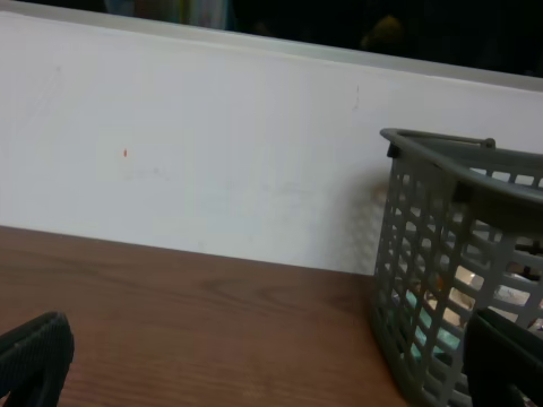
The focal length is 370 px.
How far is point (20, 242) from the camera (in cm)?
62.7
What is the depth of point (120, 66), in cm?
57.6
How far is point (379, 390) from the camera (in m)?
0.43
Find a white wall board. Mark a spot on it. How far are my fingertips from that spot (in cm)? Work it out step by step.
Where the fingertips would meet: pixel (241, 333), depth ≈ 9.5 cm
White wall board: pixel (113, 135), depth ≈ 61.3 cm
Forward = object depth - fingertip depth = 61.3 - 9.5 = 51.8 cm
Right of the fingertips ≈ -22.0 cm
Down from the fingertips ≈ -14.8 cm
Distance = √(forward² + right² + down²) = √(51.8² + (-22.0)² + (-14.8)²) = 58.2 cm
